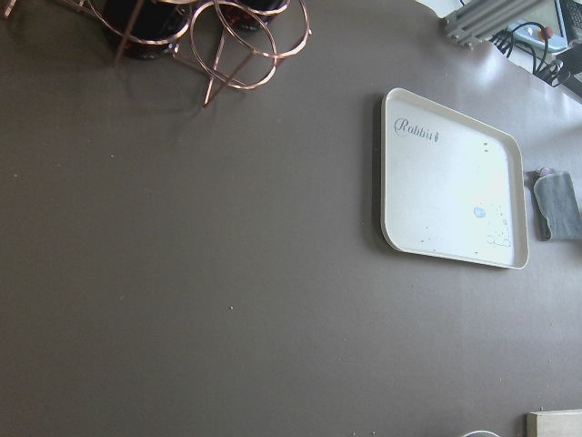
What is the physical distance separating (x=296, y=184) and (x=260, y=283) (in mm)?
117

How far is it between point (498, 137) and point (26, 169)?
2.150ft

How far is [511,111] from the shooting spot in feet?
2.397

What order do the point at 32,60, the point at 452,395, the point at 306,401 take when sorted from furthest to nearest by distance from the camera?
the point at 452,395 → the point at 306,401 → the point at 32,60

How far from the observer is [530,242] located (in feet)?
2.273

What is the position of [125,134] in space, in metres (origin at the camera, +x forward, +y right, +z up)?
(0.378, -0.149, 0.077)

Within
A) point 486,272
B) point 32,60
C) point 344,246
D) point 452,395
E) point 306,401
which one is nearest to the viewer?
point 32,60

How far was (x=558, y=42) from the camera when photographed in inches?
40.10

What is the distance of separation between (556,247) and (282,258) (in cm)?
55.6

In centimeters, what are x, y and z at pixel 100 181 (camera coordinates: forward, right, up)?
(36.0, -16.3, 3.4)

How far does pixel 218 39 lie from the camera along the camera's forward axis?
44.4 centimetres

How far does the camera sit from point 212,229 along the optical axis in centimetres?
40.6

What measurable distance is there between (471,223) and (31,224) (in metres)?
0.544

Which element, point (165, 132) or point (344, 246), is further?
point (344, 246)

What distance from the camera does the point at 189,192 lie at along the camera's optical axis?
40.1 cm

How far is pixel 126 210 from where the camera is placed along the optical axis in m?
0.368

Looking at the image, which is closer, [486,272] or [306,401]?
[306,401]

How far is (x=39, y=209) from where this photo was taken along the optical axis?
333 millimetres

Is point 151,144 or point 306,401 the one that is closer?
point 151,144

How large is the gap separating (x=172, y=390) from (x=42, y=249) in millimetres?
157

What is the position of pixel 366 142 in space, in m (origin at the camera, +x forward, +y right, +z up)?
(0.533, 0.095, 0.099)

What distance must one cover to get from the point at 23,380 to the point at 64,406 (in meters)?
0.036

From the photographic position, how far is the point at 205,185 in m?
0.411
